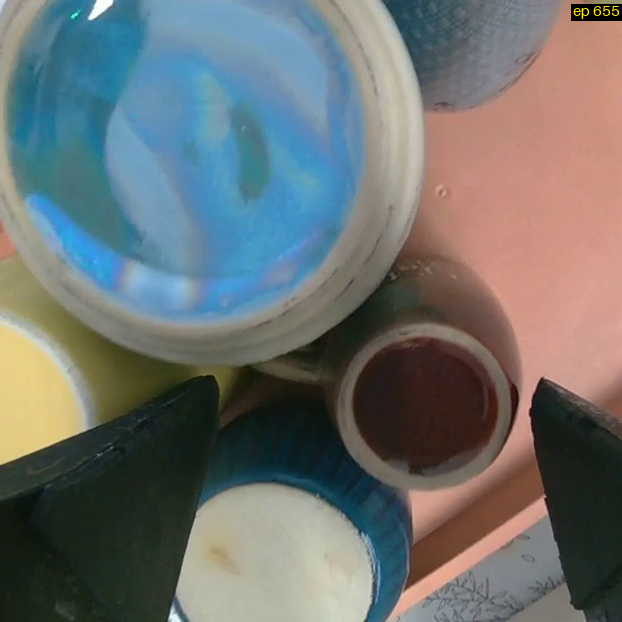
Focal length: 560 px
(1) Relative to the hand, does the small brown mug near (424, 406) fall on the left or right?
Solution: Right, that's it.
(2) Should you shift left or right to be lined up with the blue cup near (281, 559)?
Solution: Left, as far as I can tell.
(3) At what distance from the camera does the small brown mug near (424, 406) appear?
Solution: About 13.3 cm from the camera.
